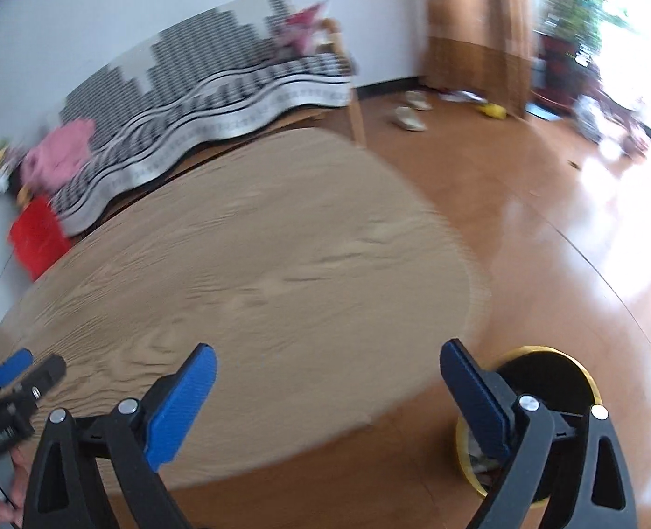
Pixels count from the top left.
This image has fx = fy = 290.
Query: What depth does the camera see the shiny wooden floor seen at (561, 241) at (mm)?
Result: The camera is 734 mm from the shiny wooden floor seen at (561, 241).
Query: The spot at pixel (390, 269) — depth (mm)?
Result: The camera is 264 mm from the spot at pixel (390, 269).
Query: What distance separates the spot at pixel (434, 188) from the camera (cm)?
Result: Its depth is about 102.3 cm.
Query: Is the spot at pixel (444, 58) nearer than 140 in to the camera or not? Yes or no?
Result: Yes
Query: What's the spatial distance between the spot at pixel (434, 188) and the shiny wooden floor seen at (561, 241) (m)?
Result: About 0.530 m apart.
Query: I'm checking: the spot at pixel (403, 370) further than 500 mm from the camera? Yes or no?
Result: No
